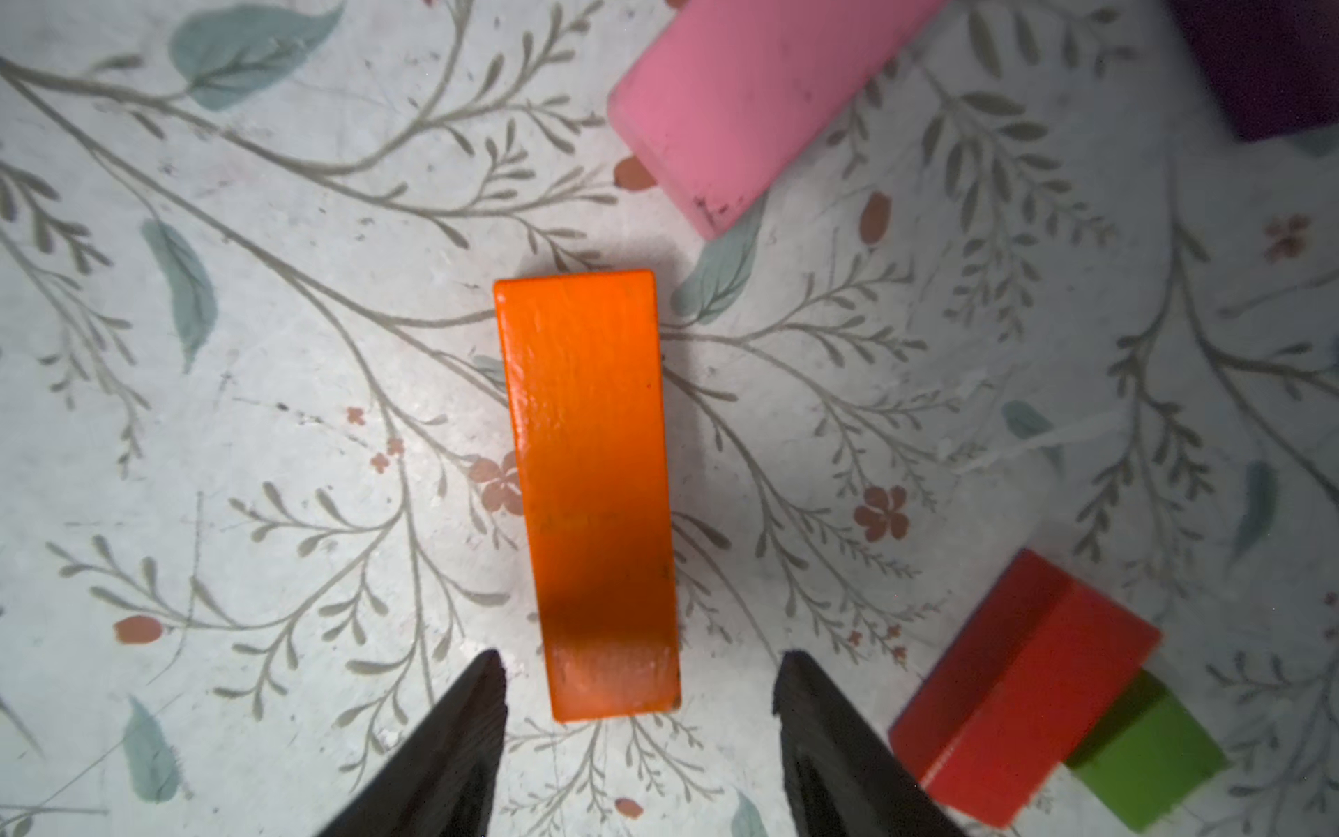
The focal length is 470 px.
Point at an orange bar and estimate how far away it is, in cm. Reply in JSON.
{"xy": [593, 492], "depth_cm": 9.1}
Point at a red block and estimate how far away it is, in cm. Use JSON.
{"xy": [1029, 690], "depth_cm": 10.8}
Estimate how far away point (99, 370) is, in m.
0.094
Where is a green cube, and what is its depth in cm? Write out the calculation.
Location: (1151, 754)
Edges: (1101, 801), (1188, 712)
Size in the image = sqrt((1188 - 1101)^2 + (801 - 712)^2) = 124 px
Physical size ≈ 2.9 cm
Depth = focal length * physical size / size in the image = 470 * 2.9 / 124 = 11.0 cm
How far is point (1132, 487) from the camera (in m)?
0.114
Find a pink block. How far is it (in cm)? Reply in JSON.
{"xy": [762, 94], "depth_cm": 7.7}
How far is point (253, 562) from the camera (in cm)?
10.5
